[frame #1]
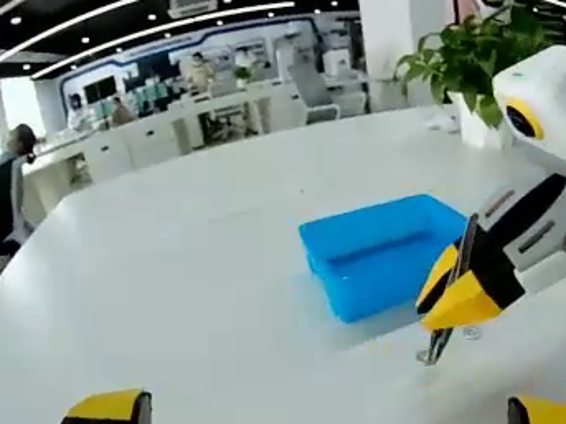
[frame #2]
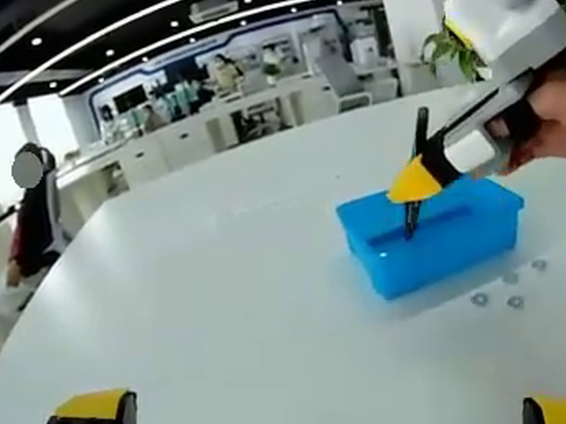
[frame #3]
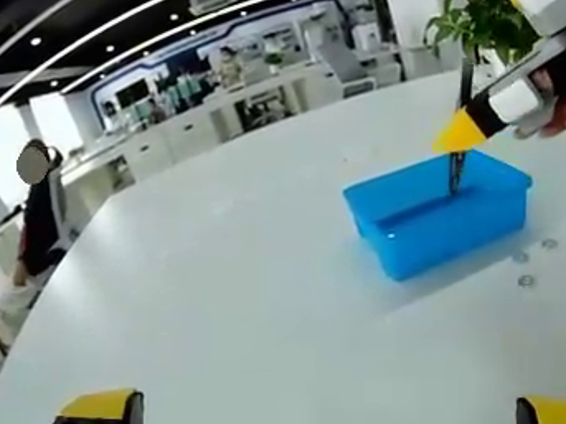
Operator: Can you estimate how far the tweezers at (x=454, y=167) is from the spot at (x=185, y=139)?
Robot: ~236.1 cm
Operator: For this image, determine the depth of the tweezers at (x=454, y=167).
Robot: ~26.1 cm
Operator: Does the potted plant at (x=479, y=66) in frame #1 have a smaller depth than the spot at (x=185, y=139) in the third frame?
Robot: Yes
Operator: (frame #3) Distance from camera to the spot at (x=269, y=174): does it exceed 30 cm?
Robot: Yes
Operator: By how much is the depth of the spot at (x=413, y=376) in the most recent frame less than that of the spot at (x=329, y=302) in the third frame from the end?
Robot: 13.2 cm
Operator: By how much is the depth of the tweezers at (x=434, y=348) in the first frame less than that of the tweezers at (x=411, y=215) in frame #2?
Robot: 5.8 cm
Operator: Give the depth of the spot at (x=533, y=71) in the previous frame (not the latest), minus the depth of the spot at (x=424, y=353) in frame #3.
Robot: -6.5 cm
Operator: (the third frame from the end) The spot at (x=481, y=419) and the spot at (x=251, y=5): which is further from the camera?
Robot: The spot at (x=251, y=5)
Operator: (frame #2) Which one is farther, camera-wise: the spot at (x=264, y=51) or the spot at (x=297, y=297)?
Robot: The spot at (x=264, y=51)
